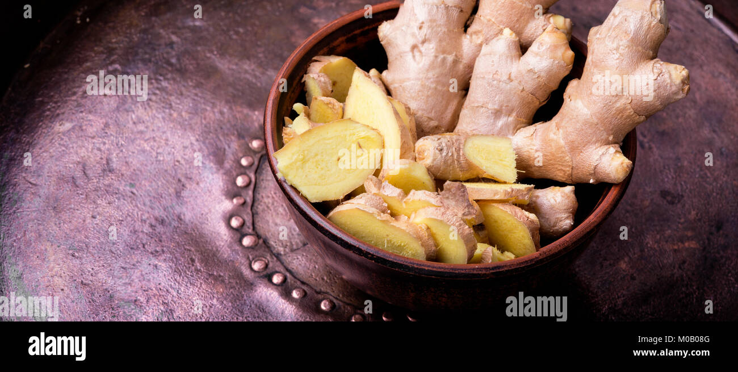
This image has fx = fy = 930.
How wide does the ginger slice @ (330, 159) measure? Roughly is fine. Around 27 mm
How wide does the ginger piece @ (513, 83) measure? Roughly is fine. Around 32 mm
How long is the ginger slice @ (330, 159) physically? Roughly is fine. Around 40 mm
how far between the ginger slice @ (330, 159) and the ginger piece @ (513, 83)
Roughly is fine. Around 81 mm
